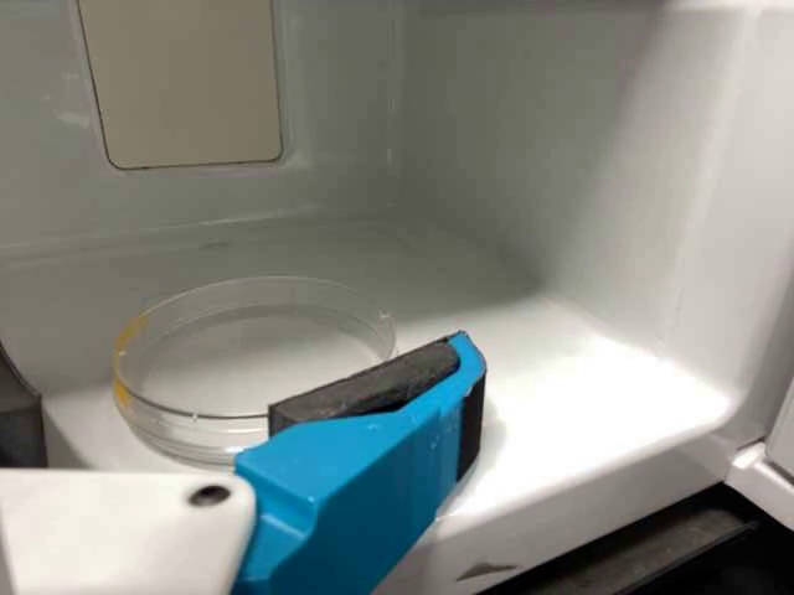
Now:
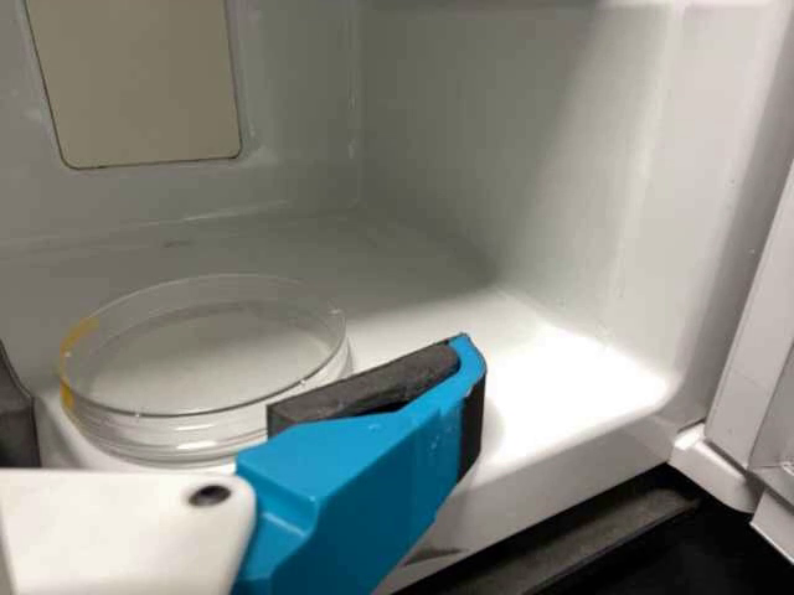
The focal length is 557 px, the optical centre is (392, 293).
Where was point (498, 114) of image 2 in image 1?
[549, 118]
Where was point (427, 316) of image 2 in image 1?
[471, 323]
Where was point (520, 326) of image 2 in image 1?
[568, 336]
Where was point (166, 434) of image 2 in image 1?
[217, 436]
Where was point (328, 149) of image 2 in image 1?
[367, 152]
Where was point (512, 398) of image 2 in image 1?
[565, 410]
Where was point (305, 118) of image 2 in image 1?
[346, 121]
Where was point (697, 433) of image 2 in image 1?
[757, 452]
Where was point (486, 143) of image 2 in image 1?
[535, 147]
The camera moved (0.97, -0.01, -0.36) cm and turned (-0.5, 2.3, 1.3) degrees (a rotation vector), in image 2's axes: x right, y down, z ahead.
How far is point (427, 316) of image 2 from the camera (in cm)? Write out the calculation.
Same point in image 1: (471, 323)
Lens distortion: small
With the camera's turn undone = (471, 323) rotated by (0.5, -2.3, -1.3) degrees = (449, 316)
Shift in x = 449 − 427 = 22 px
Pixels from centre = 449 − 392 = 57 px
Depth = (focal length × move right − pixels from centre × move ahead) / shift = (557 × 0.97 − 57 × (-0.36)) / 22 = (540.29 − (-20.52)) / 22 = 560.81 / 22 = 25.5 cm
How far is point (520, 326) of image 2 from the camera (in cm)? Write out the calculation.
Same point in image 1: (568, 336)
Lens distortion: small
With the camera's turn undone = (568, 336) rotated by (0.5, -2.3, -1.3) degrees = (544, 327)
Shift in x = 544 − 520 = 24 px
Pixels from centre = 544 − 392 = 152 px
Depth = (focal length × move right − pixels from centre × move ahead) / shift = (557 × 0.97 − 152 × (-0.36)) / 24 = (540.29 − (-54.72)) / 24 = 595.01 / 24 = 24.8 cm
